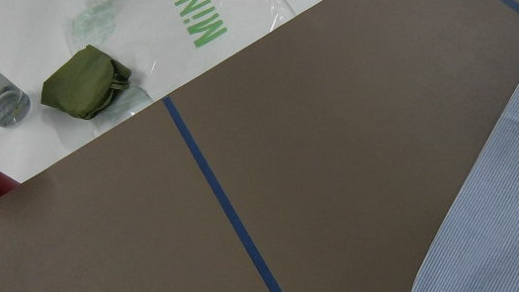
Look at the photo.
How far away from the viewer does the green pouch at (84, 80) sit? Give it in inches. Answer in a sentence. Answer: The green pouch at (84, 80) appears at a camera distance of 28.2 in.
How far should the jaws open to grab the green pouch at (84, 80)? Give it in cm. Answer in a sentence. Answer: The green pouch at (84, 80) measures 11.2 cm across.
